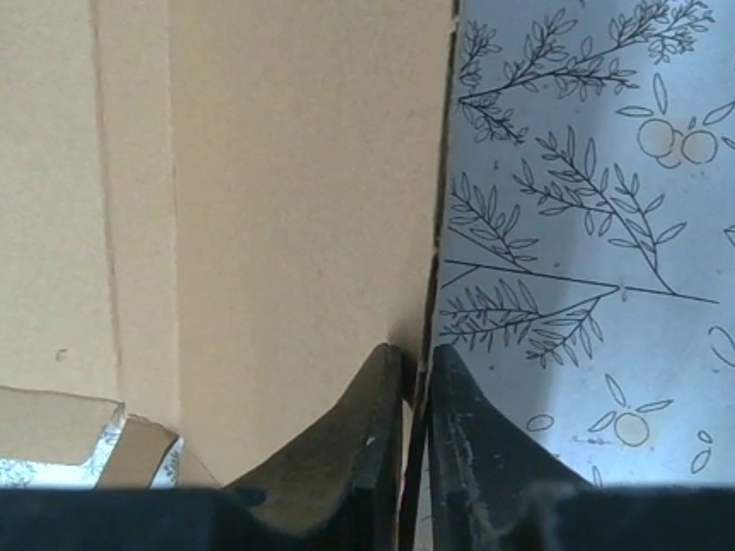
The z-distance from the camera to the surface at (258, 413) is 23.7 centimetres.
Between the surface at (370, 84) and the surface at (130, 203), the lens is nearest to the surface at (370, 84).
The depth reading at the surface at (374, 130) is 19.1 centimetres.
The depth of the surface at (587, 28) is 18.2 centimetres.
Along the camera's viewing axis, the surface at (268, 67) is 20.5 centimetres out.
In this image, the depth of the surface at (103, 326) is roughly 26.9 centimetres.
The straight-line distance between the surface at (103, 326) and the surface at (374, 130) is 13.5 centimetres.
